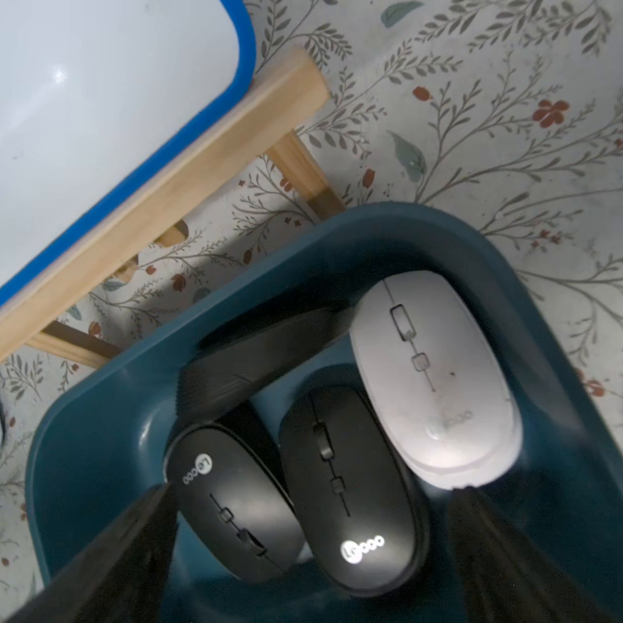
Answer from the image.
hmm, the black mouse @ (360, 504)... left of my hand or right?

For the black mouse @ (360, 504), it's right.

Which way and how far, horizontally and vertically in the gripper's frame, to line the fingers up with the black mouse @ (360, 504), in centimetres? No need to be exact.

It's 2 cm right and 6 cm down.

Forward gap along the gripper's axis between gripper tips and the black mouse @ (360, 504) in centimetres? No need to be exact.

5 cm more.

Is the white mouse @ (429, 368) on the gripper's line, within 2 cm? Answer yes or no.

no

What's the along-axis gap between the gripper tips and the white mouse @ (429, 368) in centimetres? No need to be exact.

Roughly 6 cm ahead of the tips.

